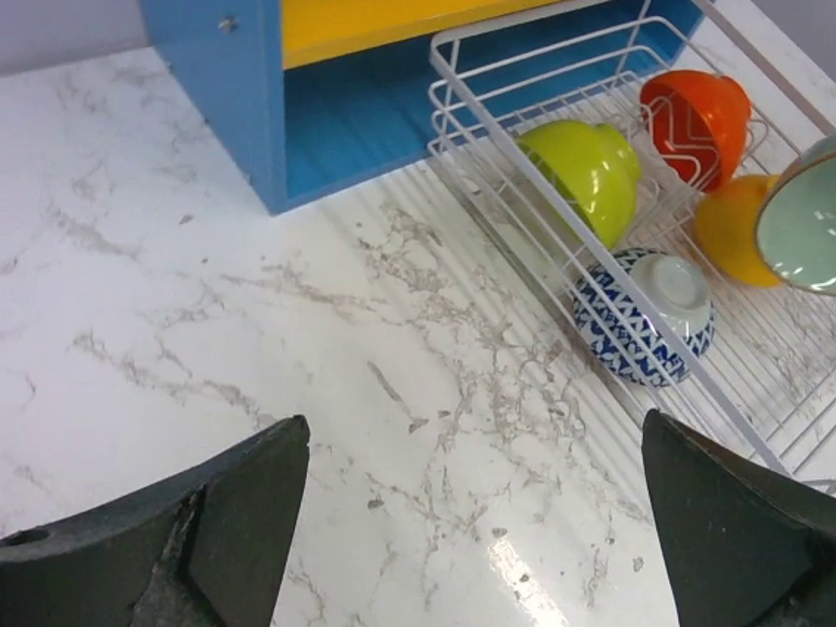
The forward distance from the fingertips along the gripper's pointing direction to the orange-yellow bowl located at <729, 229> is 0.326 m.
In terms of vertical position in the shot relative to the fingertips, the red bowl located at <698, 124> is further up.
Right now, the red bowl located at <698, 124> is 0.429 m from the gripper tips.
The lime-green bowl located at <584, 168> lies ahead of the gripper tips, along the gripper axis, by 0.270 m.
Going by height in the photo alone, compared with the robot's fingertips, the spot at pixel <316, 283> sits higher.
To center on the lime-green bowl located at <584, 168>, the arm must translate right.
